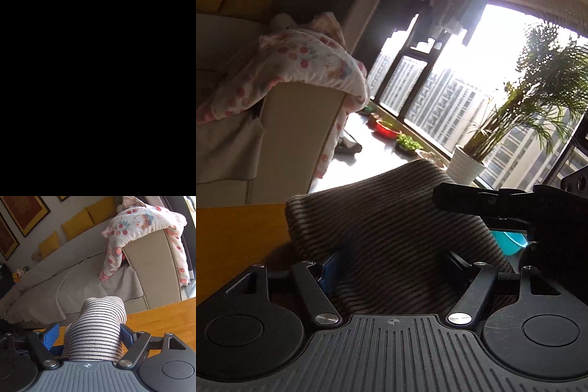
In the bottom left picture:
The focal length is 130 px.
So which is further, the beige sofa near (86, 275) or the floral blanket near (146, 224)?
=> the beige sofa
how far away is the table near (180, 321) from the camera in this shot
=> 18.5 centimeters
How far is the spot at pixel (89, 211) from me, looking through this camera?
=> 119.7 centimeters
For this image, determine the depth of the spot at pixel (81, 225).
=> 129.1 centimeters
